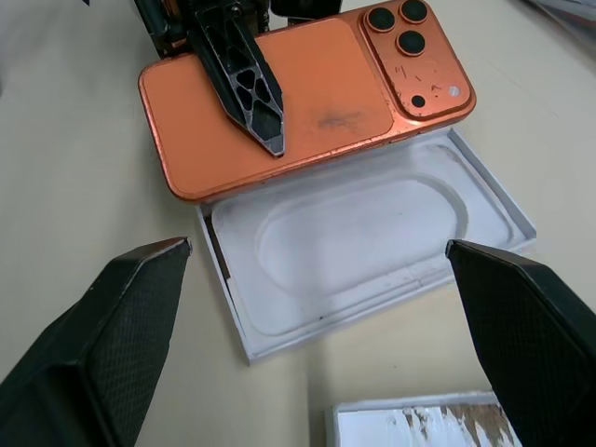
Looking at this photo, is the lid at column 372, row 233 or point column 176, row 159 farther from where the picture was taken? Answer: lid at column 372, row 233
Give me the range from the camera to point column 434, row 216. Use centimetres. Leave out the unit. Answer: 21.8
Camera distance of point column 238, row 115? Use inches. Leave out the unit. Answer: 6.7
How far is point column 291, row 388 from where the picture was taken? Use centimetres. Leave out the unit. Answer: 17.2
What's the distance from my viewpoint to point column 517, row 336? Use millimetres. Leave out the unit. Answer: 70
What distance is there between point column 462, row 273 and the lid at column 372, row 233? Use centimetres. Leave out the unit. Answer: 11.8
